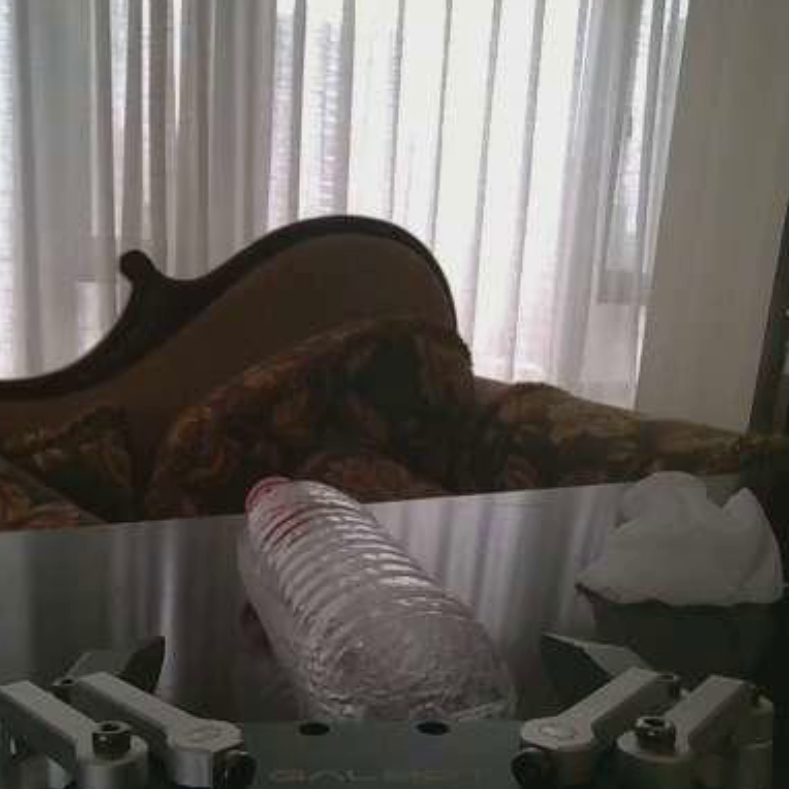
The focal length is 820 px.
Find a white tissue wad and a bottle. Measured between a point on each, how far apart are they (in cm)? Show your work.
White tissue wad: at (684, 548), depth ≈ 40.5 cm
Bottle: at (343, 608), depth ≈ 25.8 cm
Offset across the image ≈ 17.7 cm
Depth offset = 40.5 - 25.8 = 14.7 cm
Total distance = √(offset across the image² + depth offset²) = √(17.7² + 14.7²) = 23.0 cm
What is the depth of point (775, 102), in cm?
202.4
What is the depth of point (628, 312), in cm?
302.7
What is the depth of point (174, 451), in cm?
150.0
